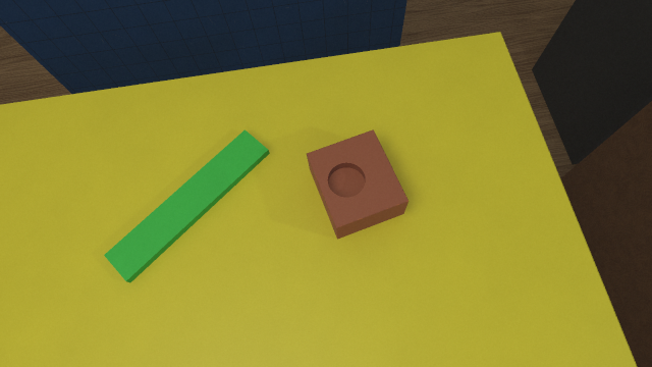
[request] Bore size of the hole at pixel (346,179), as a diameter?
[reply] 1.2 inches
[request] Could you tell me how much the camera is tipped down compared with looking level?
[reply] 66°
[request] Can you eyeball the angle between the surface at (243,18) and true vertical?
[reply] 0°
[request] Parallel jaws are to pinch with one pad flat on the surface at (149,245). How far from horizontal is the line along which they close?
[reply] 90°
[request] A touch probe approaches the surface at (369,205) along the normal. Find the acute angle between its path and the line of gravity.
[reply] 0°
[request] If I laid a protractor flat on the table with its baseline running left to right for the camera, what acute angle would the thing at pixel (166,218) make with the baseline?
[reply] 47°
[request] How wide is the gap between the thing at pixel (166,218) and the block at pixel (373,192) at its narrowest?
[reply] 1.7 inches
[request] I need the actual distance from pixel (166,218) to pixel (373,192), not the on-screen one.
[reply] 7.3 inches
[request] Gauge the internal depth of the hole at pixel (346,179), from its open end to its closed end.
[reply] 0.4 inches
